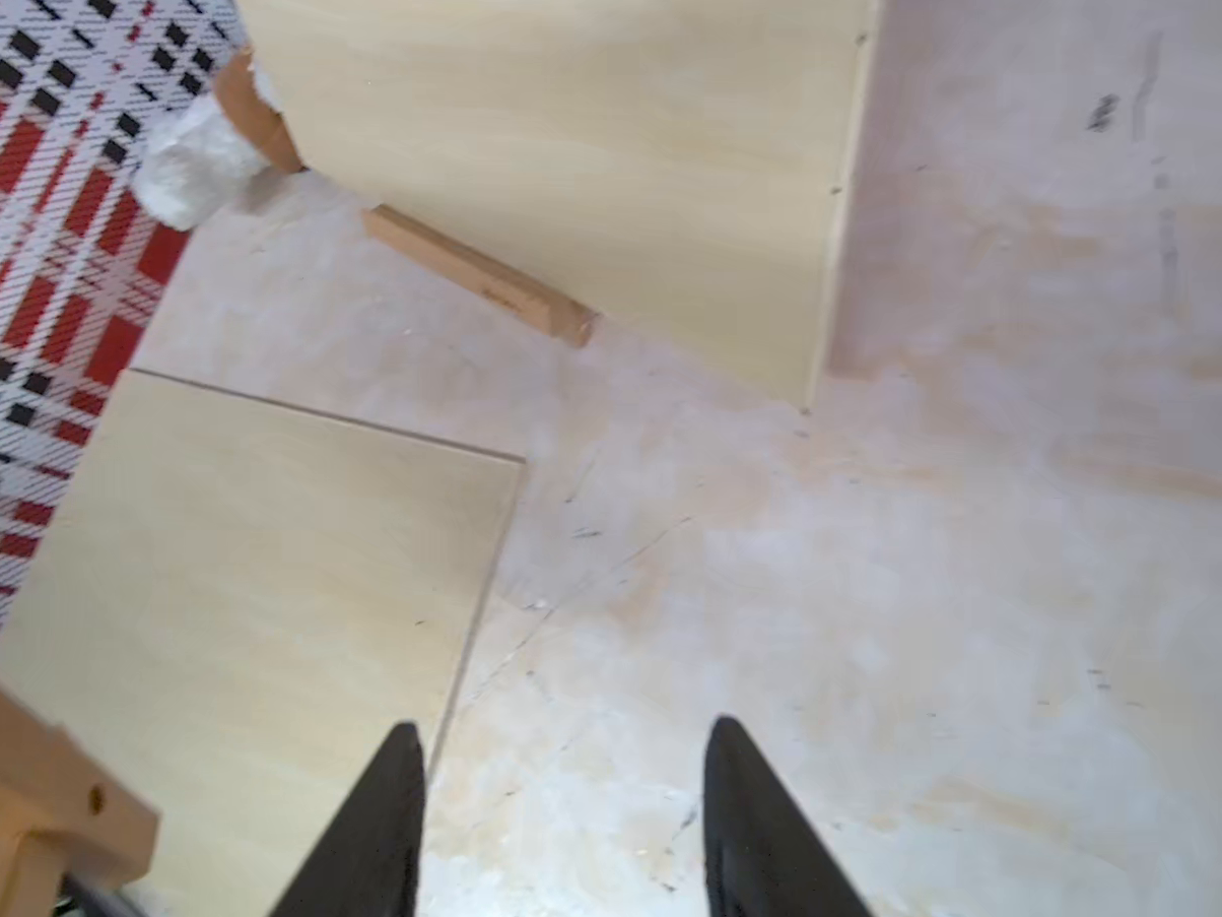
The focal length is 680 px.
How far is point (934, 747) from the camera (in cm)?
29.3
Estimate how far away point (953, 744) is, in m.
0.291
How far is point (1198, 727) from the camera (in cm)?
26.1
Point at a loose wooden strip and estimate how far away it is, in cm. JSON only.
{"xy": [479, 279], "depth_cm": 42.6}
